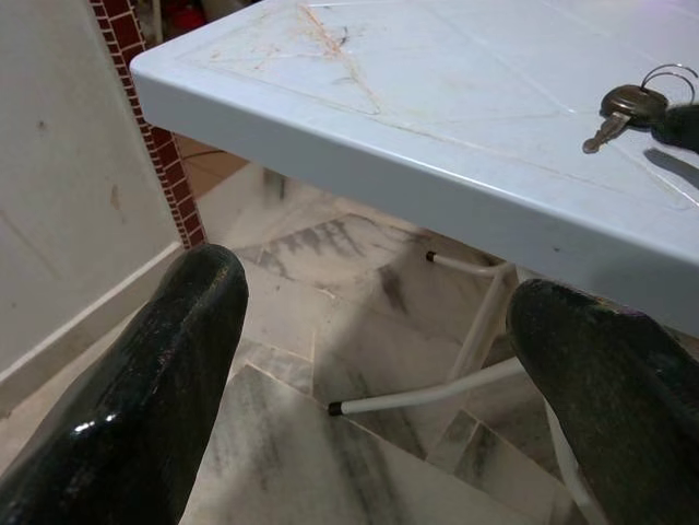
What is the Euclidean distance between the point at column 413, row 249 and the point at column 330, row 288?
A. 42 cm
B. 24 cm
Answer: B
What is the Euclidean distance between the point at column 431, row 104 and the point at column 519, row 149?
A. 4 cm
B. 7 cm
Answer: B
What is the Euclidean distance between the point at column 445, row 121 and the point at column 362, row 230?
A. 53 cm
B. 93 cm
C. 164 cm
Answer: B
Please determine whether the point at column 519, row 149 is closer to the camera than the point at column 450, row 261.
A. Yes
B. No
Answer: A
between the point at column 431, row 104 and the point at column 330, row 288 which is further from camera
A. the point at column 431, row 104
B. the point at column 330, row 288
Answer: B
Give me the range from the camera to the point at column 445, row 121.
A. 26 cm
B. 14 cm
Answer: A
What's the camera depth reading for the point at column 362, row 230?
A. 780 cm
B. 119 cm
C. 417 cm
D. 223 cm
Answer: B
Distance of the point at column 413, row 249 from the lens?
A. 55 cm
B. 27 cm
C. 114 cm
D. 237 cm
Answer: C
